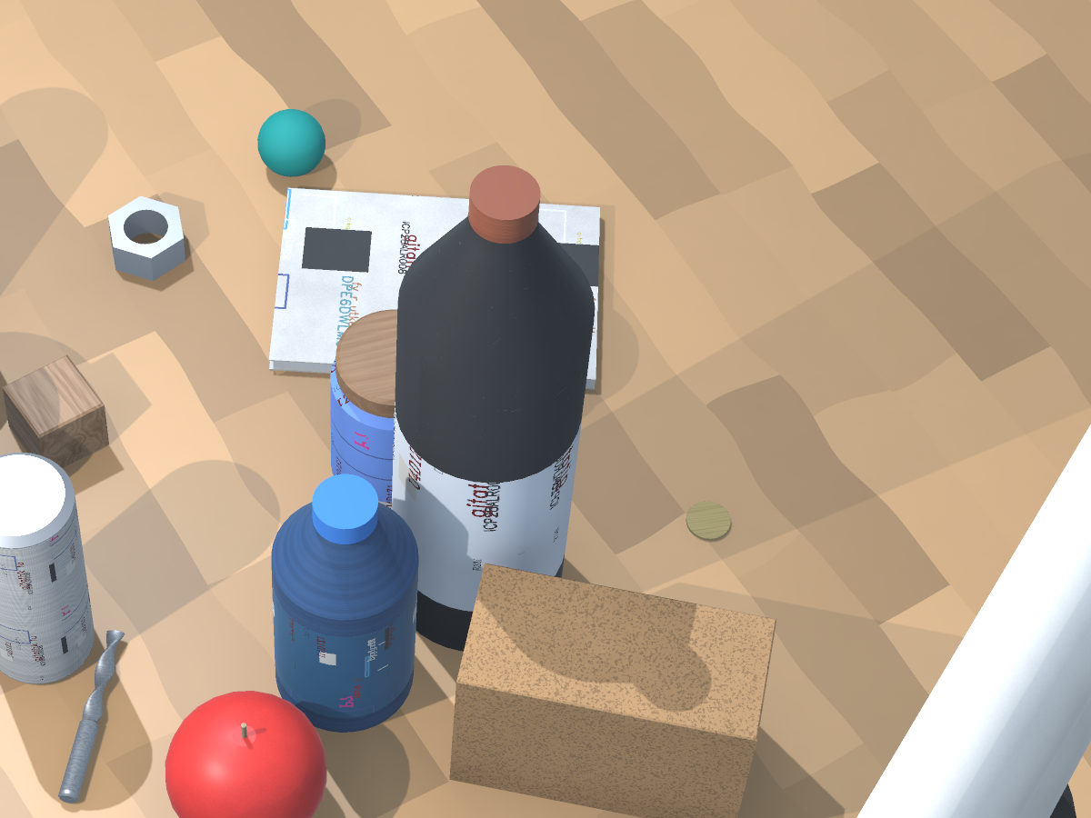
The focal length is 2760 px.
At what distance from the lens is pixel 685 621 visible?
129.8 centimetres

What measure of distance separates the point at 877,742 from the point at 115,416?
0.43m

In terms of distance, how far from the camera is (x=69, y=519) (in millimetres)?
1273

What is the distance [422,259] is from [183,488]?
27.8 centimetres

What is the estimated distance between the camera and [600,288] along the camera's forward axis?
60.33 inches

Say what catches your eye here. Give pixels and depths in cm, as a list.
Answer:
- ball (291, 143): 153.5 cm
- can (41, 573): 128.4 cm

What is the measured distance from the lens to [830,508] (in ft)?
4.78

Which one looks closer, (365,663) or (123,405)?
(365,663)

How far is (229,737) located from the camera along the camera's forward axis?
1279 mm

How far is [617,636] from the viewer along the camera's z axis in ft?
4.24

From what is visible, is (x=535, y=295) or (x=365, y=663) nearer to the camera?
(x=535, y=295)

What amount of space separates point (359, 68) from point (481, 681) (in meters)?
0.48

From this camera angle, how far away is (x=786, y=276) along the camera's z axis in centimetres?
154.5

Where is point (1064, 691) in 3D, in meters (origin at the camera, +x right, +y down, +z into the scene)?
(0.156, 0.085, 0.832)

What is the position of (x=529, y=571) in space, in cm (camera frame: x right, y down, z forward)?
(-0.8, 7.9, 134.4)

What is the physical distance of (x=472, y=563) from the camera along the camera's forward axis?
4.346 feet

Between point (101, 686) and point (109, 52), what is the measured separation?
0.43 metres

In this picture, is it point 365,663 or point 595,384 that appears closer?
point 365,663
